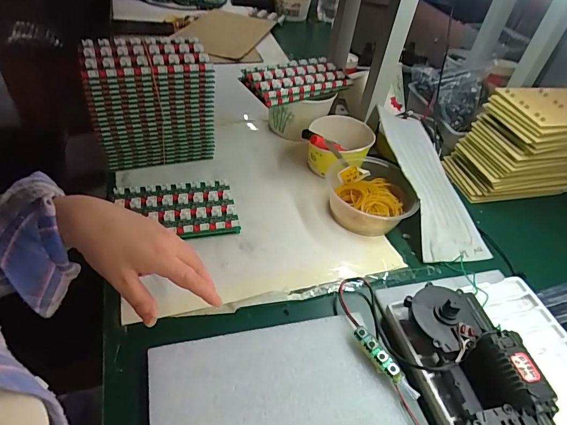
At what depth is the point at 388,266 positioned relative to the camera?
1.807ft

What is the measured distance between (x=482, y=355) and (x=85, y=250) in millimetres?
404

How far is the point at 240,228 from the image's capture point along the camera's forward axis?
0.558m

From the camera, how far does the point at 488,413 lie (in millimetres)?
372

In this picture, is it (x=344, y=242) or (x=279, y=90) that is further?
(x=279, y=90)

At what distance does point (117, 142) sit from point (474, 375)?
21.93 inches

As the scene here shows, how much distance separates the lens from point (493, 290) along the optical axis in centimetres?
51.9

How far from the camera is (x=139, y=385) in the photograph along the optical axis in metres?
0.402

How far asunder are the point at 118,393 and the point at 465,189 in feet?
2.017

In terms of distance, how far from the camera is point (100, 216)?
348 mm

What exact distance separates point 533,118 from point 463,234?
0.667ft

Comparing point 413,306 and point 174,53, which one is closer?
point 413,306

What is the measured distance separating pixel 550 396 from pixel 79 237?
46.3cm

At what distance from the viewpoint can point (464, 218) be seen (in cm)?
62.8

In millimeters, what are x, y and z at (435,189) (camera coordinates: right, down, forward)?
(247, -38, 635)

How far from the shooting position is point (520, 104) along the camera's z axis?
61.3 cm

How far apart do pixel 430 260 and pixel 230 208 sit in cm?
30.0

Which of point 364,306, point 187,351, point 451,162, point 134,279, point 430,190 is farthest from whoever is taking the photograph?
point 451,162

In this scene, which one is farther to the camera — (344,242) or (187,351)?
(344,242)

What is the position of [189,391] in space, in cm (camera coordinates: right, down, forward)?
(-9.3, 17.6, 38.5)

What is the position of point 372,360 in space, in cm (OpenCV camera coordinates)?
(9.8, 16.3, 42.9)

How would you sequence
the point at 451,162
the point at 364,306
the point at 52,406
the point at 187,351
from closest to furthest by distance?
the point at 52,406 < the point at 187,351 < the point at 364,306 < the point at 451,162

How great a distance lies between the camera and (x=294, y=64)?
2.372 feet
